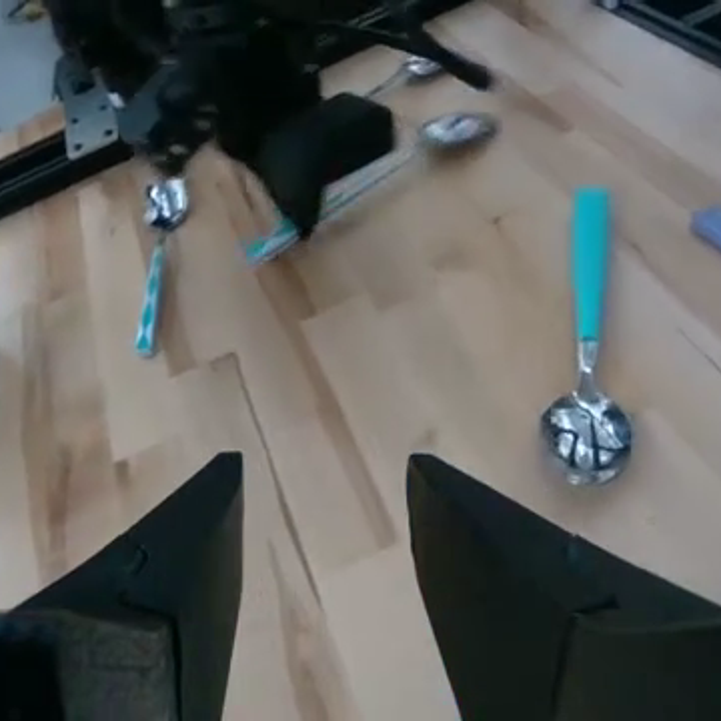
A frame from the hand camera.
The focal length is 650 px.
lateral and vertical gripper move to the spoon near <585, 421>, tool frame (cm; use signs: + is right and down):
13, 7
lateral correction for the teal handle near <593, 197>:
right
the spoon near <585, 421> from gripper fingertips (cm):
22
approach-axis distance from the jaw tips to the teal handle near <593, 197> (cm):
28
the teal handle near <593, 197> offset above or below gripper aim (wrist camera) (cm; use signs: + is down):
-2
